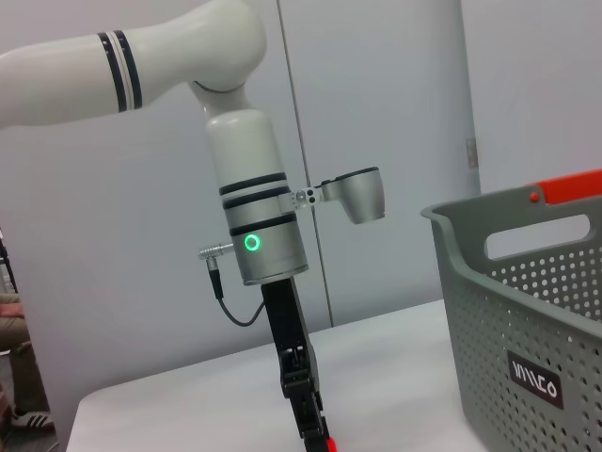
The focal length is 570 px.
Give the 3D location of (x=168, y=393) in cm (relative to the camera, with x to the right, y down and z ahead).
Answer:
(-17.4, 20.8, 72.4)

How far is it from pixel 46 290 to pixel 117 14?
0.382 meters

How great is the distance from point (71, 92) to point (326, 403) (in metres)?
0.399

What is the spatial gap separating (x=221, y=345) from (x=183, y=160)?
27.6cm

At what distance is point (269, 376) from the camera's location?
71.2cm

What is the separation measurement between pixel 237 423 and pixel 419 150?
0.488m

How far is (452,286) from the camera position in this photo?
0.468 m

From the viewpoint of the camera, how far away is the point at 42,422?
2764mm

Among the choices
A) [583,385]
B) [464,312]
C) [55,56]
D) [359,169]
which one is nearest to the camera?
[583,385]

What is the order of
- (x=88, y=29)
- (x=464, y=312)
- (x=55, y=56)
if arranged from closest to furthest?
(x=55, y=56) → (x=464, y=312) → (x=88, y=29)

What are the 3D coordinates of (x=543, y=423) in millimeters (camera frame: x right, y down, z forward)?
(151, 125, 369)

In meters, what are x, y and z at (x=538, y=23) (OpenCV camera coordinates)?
(0.284, -0.252, 0.707)

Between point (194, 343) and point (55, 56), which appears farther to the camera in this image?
point (194, 343)

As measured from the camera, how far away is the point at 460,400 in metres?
0.570

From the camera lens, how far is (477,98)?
0.844m

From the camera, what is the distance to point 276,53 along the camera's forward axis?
0.810 meters

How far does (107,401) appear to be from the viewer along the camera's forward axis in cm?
74.1

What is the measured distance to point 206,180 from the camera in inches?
31.95

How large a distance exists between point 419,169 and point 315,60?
0.744ft

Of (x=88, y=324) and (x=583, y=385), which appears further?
(x=88, y=324)

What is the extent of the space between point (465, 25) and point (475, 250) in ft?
1.420

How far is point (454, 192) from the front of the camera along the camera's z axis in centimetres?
89.5
